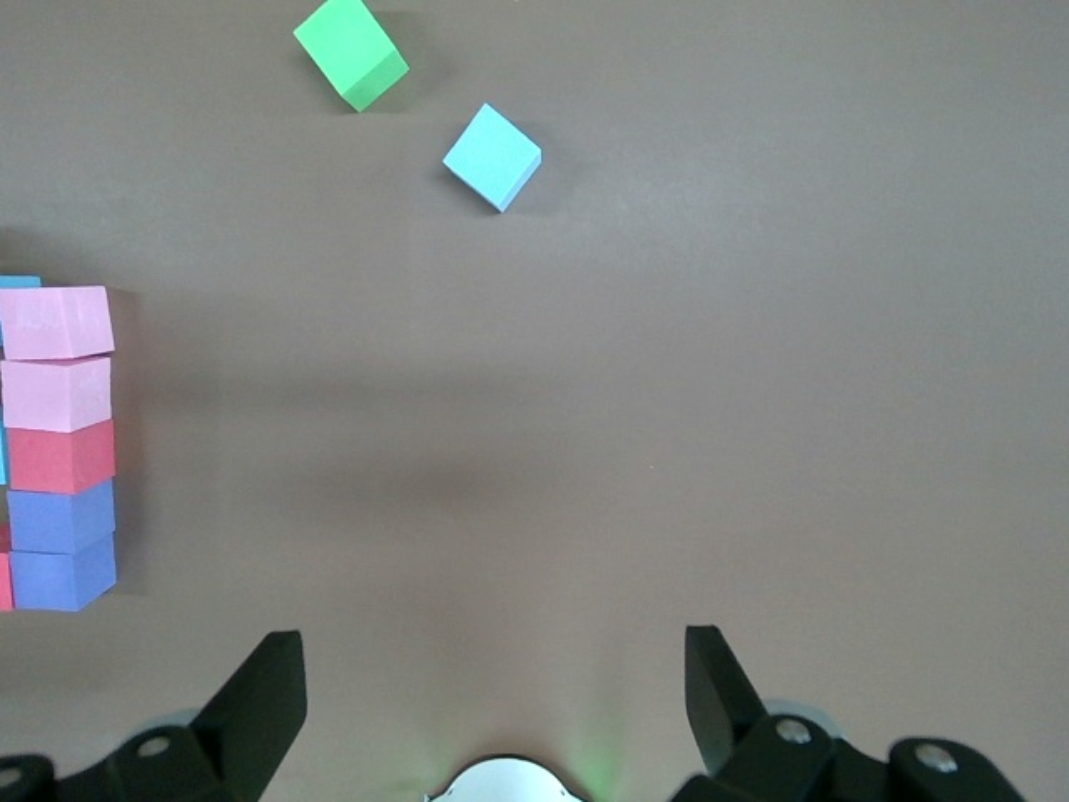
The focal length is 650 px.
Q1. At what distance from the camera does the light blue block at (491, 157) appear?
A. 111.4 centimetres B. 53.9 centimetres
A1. B

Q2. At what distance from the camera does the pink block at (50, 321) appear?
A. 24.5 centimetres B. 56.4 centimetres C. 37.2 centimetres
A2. B

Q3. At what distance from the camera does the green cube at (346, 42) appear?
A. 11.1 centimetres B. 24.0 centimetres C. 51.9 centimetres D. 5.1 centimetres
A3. C

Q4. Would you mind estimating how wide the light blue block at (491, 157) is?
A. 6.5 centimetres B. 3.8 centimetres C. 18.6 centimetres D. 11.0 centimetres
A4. A

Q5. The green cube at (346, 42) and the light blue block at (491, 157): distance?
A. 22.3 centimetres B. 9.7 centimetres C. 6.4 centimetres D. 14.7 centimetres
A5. D

